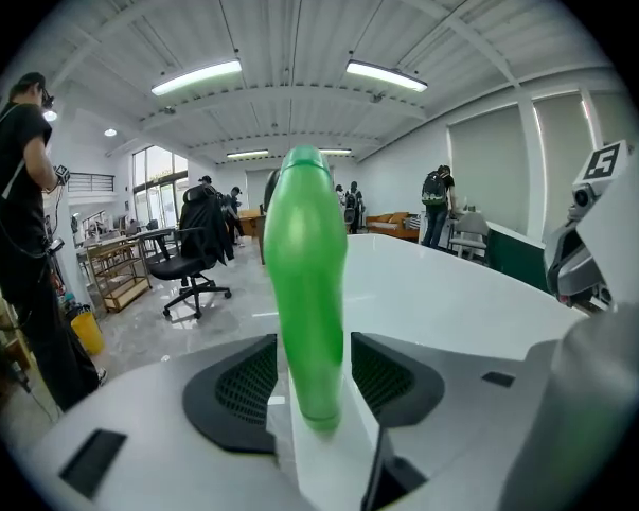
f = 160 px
(1) What's the distance to the office chair at x=190, y=265 from the camera position in metres? Round it. Return JSON.
Solution: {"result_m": 1.1}
(2) distance from camera to the surface at x=215, y=262 in metres? Round it. Return JSON.
Solution: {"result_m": 1.4}
